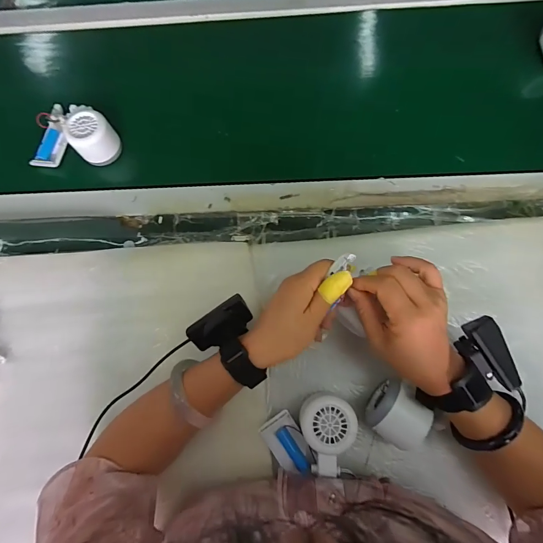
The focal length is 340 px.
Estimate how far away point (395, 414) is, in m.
0.346
